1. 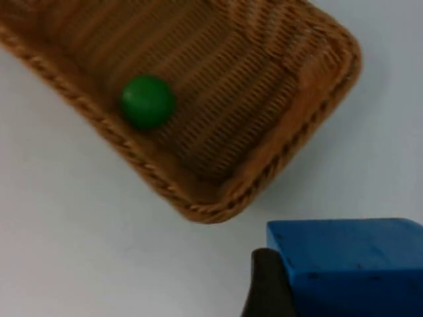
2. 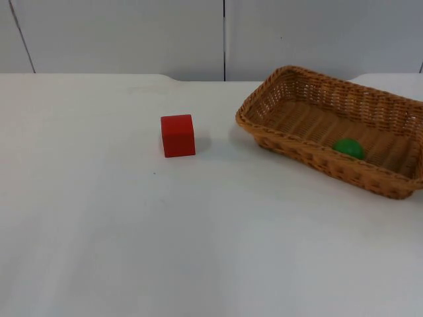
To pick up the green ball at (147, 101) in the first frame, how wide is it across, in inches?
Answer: Approximately 1.7 in.
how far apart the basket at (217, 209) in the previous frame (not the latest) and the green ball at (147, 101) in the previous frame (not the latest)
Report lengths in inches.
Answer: ~4.1 in
